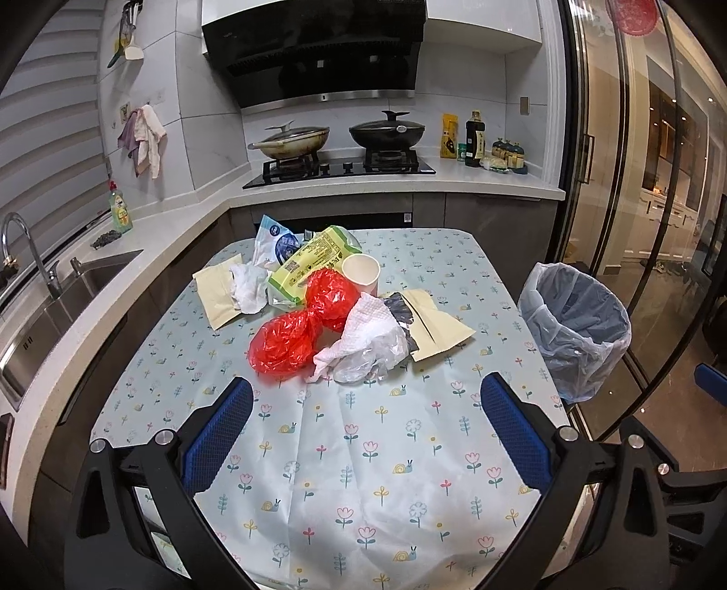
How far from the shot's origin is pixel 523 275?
3.662ft

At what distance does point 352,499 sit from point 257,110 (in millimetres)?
1567

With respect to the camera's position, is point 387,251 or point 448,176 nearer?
point 387,251

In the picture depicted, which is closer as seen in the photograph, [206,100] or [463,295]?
[463,295]

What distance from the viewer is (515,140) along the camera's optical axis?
3.744 ft

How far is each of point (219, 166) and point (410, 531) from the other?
1.357 metres

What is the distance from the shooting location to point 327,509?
205mm

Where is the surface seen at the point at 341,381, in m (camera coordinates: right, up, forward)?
(-0.028, -0.107, 0.332)

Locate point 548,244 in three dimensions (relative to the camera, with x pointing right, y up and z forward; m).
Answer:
(0.798, 0.217, 1.017)

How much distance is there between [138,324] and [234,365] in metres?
0.339

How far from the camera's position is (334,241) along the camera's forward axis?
472 mm

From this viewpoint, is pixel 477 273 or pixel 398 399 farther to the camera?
pixel 477 273

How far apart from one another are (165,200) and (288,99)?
764 mm

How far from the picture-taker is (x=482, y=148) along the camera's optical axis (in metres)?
1.056

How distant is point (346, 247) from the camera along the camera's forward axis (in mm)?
442

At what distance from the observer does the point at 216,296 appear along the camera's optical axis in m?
0.441

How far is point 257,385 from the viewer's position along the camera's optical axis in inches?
13.29

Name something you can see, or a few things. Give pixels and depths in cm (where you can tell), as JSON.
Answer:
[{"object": "yellow-green packet", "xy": [314, 263]}, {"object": "red plastic bag", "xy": [286, 341], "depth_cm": 32.8}, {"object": "white crumpled bag", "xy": [368, 347], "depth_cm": 32.7}, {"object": "lined trash bin", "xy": [575, 327]}, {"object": "paper cup", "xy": [360, 275], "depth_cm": 38.7}, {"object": "tan envelope", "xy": [439, 325], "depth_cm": 37.4}]
